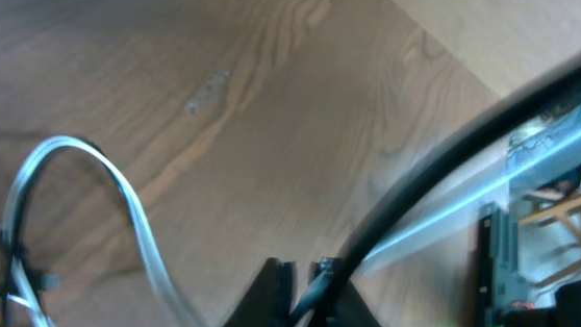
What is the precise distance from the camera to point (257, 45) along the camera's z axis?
1.519ft

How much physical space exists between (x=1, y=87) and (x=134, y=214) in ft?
0.509

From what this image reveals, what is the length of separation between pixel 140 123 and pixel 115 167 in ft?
0.171

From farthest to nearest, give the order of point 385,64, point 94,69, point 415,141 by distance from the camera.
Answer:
1. point 385,64
2. point 415,141
3. point 94,69

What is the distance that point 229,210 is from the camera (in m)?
0.339

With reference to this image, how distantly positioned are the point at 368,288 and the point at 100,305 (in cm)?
25.7

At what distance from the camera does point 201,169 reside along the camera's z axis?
345mm

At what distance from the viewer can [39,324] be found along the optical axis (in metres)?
0.240

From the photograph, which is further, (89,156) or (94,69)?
(94,69)

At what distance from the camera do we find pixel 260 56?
45.5 cm

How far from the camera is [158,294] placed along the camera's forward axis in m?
0.280

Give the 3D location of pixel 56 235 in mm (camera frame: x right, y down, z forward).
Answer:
(-180, 56, 266)

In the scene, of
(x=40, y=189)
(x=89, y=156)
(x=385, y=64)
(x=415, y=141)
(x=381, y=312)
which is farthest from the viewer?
(x=385, y=64)

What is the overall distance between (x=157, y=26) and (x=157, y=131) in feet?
0.469

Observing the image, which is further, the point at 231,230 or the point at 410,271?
the point at 410,271

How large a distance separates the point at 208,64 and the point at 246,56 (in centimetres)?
5.6

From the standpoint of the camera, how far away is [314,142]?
0.432 meters

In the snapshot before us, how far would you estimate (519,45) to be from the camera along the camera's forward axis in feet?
2.173

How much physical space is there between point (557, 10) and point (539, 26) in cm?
3.6

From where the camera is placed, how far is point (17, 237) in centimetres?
25.5

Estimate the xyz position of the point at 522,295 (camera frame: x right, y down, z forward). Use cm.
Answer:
(30.7, 17.5, 43.6)

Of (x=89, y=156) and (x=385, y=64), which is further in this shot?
(x=385, y=64)

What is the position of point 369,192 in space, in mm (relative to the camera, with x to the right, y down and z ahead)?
(102, 37, 438)
